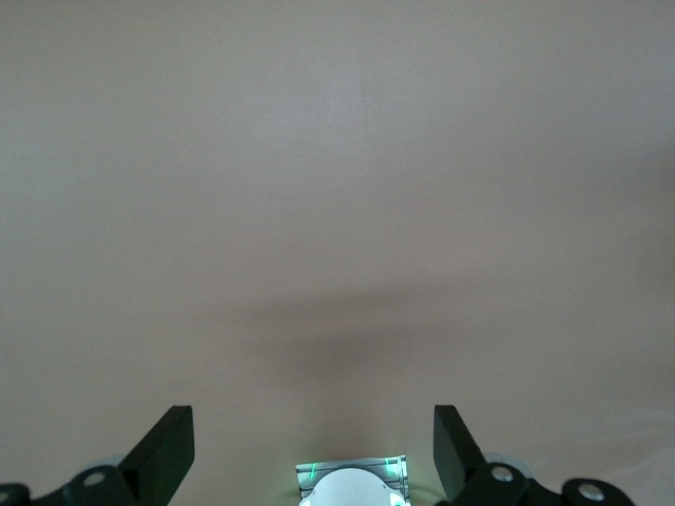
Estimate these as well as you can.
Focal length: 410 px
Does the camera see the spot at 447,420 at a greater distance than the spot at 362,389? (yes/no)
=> No
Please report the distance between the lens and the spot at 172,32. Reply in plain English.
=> It's roughly 58.8 cm from the lens.
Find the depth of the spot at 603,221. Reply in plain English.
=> About 62.9 cm.
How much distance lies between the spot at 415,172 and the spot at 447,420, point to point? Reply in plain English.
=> About 52.6 cm, straight-line.
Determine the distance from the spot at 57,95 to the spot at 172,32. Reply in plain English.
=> My estimate is 20.1 cm.
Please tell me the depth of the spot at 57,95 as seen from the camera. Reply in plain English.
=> Maybe 60.9 cm.
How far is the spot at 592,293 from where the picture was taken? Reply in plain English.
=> 65.2 cm.
